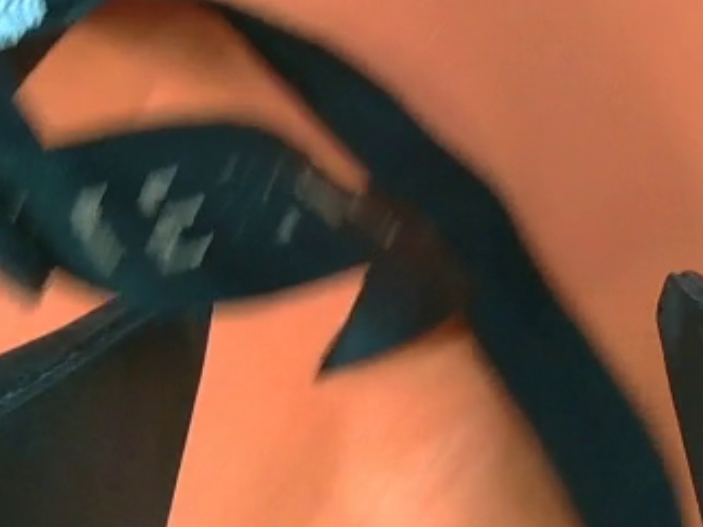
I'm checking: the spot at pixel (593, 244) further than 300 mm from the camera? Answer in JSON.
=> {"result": false}
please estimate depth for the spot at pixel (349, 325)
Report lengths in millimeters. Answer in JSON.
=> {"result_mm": 208}
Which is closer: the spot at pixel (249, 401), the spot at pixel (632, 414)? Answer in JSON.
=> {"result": "spot at pixel (632, 414)"}
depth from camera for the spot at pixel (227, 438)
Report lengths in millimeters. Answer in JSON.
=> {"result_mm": 210}
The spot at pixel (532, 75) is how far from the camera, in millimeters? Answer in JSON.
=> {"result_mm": 212}
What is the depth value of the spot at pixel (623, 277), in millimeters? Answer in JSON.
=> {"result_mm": 186}
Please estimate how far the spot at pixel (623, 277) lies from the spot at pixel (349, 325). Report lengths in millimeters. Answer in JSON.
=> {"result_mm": 65}
